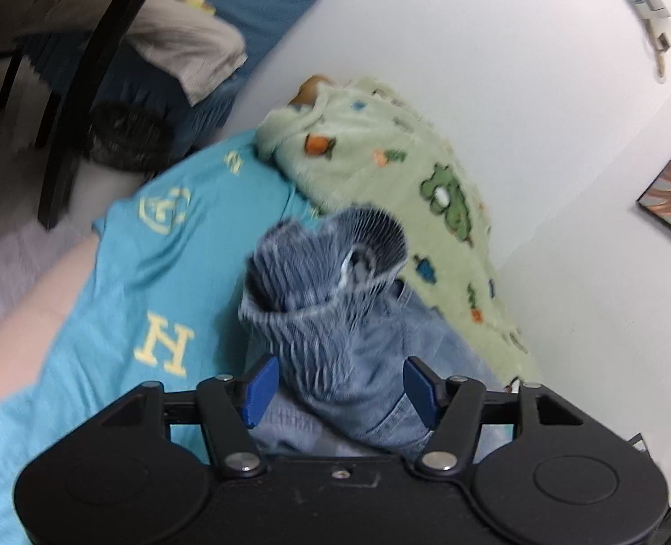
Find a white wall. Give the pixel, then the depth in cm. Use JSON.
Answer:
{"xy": [490, 67], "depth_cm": 92.8}

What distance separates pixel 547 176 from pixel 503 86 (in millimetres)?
416

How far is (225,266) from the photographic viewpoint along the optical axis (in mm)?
331

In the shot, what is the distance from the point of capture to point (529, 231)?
124.9 centimetres

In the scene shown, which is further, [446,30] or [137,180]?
[446,30]

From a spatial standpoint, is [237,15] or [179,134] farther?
[237,15]

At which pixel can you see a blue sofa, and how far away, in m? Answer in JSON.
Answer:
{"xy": [262, 4], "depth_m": 0.780}

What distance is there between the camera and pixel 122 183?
593 mm

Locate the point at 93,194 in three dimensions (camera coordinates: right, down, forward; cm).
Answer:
(-53.0, -17.6, 57.7)

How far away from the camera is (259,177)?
0.531 meters

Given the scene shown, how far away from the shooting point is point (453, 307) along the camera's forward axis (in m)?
0.608

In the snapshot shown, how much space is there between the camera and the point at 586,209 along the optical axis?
106.4 centimetres

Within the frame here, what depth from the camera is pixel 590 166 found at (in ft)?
3.490

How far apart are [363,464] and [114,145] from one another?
711 millimetres

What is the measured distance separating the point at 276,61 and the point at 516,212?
1.082m

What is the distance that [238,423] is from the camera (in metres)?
0.073

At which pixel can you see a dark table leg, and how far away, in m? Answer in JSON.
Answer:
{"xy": [87, 111], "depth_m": 0.449}

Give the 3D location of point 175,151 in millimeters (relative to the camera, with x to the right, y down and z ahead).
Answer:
(-386, -294, 701)

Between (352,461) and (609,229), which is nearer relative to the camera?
(352,461)

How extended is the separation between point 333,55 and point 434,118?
41.2 cm
